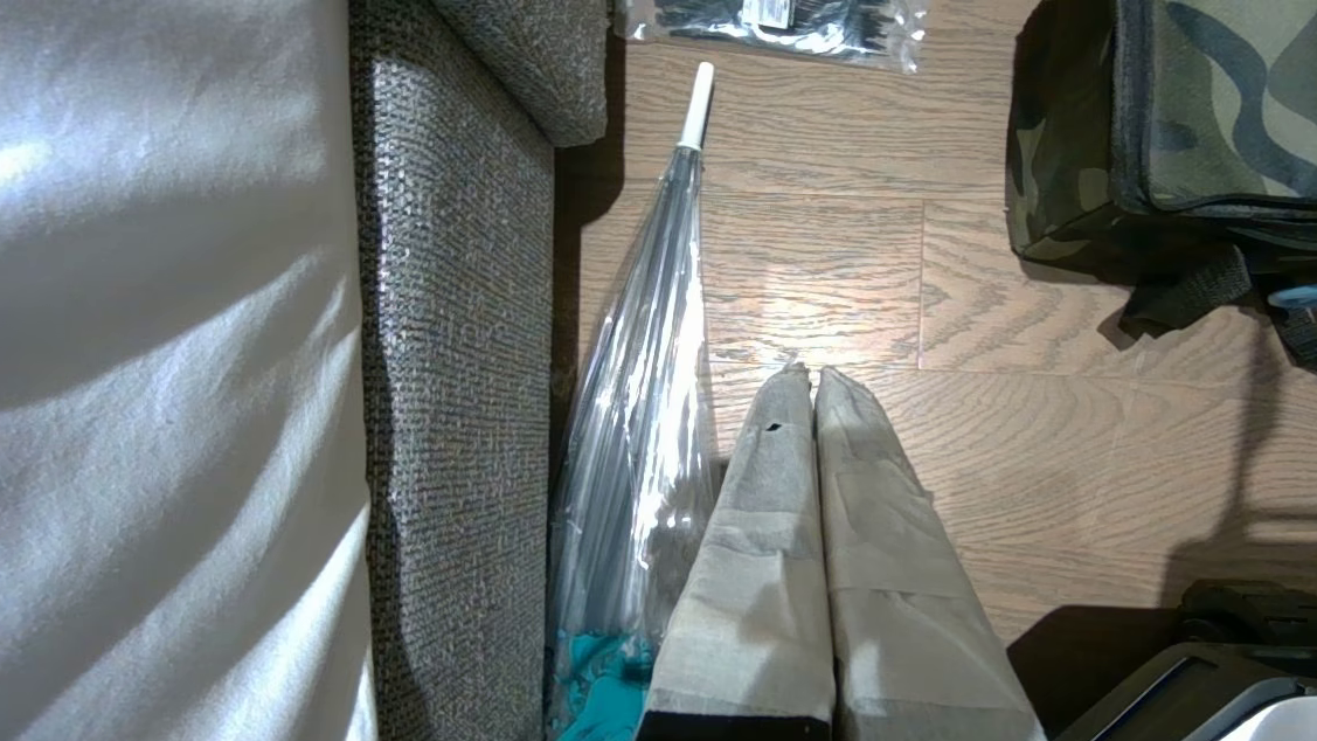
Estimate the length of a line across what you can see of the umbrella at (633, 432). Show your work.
True size ≈ 10.5 cm
Edge pixels: (571, 419), (713, 449)
Size in pixels = √((713 - 571)² + (449 - 419)²) = 145 px
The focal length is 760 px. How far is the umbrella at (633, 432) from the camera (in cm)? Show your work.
Depth = focal length × true size / size in pixels = 760 × 10.5 / 145 = 55.0 cm
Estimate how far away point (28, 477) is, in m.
0.14
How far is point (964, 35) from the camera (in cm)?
58.0
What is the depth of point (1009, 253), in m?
0.58
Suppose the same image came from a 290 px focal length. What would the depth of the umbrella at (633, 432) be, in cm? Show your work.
Depth = focal length × true size / size in pixels = 290 × 10.5 / 145 = 21.0 cm
